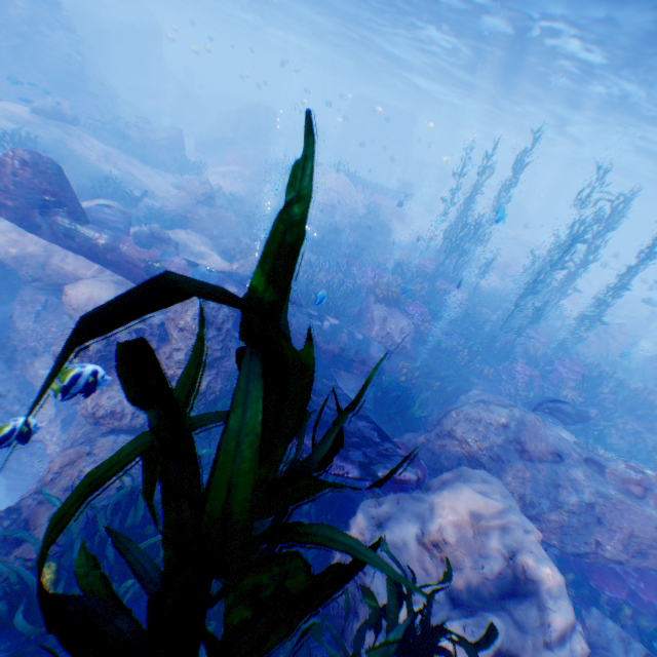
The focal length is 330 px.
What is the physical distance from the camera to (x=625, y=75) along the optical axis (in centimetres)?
1614

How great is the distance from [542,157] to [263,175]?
50.4m

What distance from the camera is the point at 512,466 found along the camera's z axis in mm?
7355

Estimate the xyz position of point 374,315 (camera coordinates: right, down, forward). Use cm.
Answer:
(174, -49, 1250)

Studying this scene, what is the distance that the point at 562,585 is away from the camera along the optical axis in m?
4.74

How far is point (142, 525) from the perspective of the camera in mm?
5109

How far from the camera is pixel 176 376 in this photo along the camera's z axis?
283 inches

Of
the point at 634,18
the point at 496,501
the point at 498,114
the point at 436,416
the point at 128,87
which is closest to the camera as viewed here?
the point at 496,501

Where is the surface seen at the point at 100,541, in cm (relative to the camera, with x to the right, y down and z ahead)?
(-321, 300, 462)

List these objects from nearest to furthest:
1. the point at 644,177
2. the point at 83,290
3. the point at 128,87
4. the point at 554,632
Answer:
1. the point at 554,632
2. the point at 83,290
3. the point at 128,87
4. the point at 644,177

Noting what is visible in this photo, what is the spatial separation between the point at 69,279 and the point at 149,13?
40.7m

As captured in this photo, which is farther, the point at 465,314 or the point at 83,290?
the point at 465,314

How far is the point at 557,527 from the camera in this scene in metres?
6.84

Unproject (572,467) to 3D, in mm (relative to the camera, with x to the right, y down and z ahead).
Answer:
(5448, 3108, 7340)

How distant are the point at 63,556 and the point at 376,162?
48052mm

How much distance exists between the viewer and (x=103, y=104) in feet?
72.8

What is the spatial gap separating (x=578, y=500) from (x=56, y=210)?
13.4 meters

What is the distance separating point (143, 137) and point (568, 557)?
29.1 metres

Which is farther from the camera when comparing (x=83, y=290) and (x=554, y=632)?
(x=83, y=290)

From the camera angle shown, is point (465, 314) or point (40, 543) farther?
point (465, 314)

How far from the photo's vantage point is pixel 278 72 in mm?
75812

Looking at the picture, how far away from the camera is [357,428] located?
19.0 feet

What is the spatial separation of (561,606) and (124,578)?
5905 millimetres
